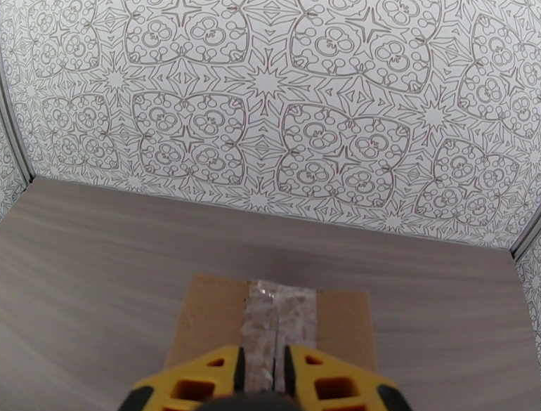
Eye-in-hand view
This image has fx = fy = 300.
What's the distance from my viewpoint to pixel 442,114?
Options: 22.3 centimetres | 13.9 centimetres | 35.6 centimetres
35.6 centimetres
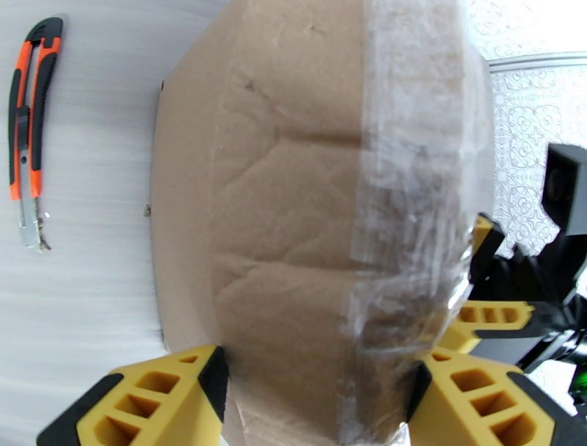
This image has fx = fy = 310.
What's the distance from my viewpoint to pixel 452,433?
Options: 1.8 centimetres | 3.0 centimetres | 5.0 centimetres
5.0 centimetres
